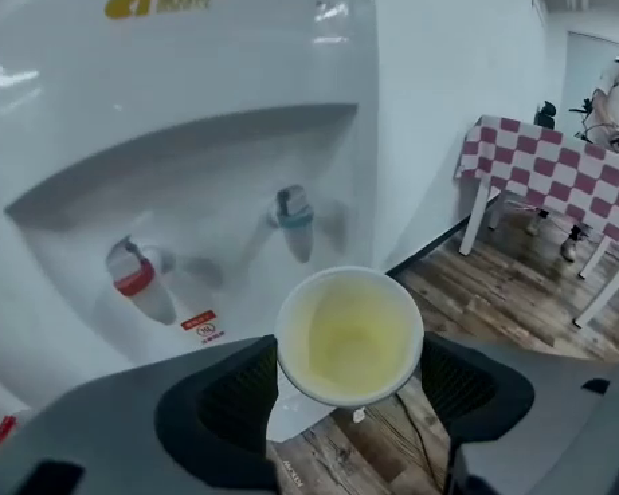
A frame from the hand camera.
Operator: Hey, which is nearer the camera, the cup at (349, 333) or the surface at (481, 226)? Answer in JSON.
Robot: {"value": "cup at (349, 333)"}
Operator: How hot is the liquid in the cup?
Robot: The photo can't show how hot the liquid is.
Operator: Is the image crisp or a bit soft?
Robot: A bit soft and hazy.
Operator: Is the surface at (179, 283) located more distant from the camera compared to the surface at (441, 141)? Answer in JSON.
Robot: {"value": false}
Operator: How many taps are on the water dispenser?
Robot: There are two taps on the dispenser.
